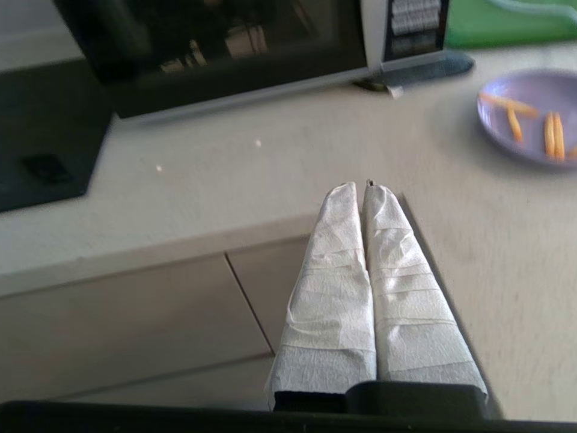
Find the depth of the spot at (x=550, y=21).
596 millimeters
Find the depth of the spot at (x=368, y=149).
493 millimeters
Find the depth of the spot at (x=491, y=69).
568 millimeters
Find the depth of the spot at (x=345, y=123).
536 millimeters
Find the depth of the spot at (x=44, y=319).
516 millimeters
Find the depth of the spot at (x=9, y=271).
458 millimeters
